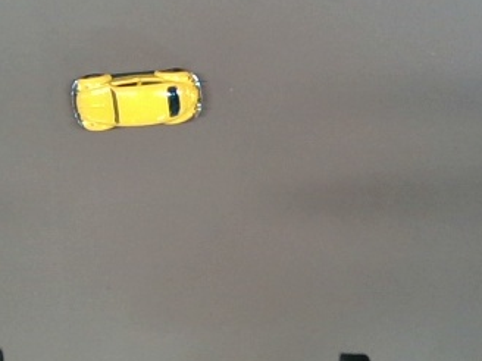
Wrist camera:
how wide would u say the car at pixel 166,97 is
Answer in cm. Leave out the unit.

4.6

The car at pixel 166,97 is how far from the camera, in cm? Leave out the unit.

47.1

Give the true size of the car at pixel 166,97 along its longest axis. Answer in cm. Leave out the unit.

11.0

